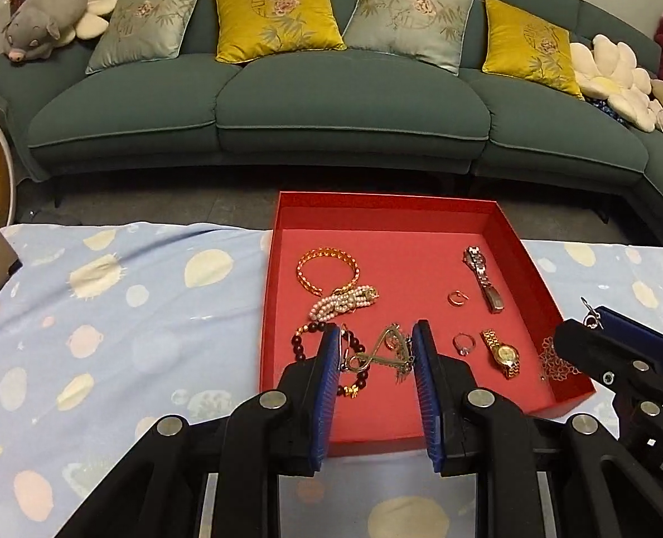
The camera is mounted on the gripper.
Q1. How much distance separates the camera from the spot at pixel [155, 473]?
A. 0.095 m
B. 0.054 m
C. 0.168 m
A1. B

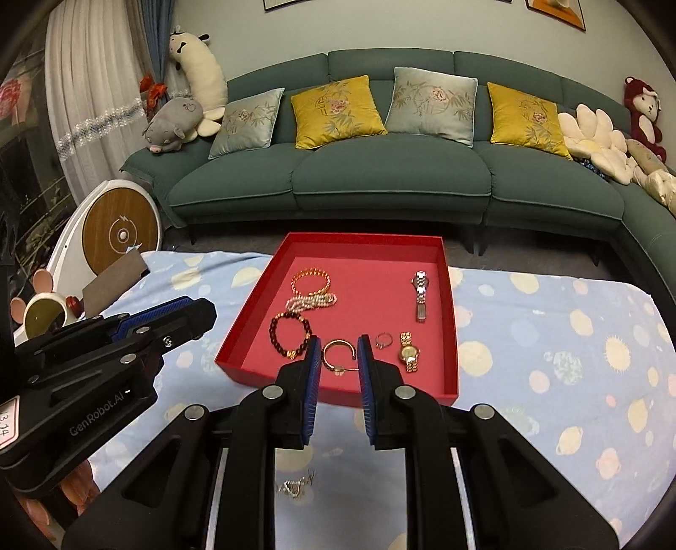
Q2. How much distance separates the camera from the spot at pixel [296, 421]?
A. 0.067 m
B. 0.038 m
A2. A

